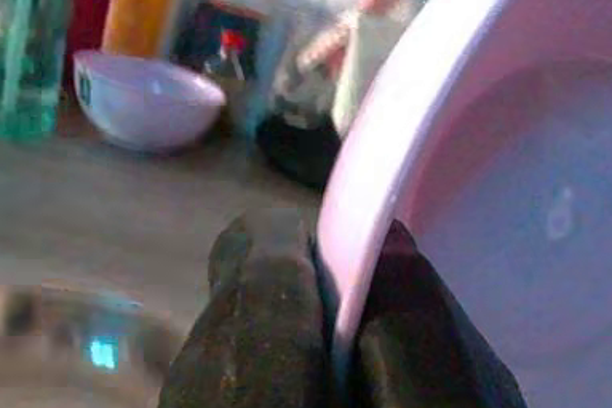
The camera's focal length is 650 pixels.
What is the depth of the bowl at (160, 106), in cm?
57.6
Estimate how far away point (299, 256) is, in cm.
7.3
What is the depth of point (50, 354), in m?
0.26
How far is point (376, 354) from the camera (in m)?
0.06
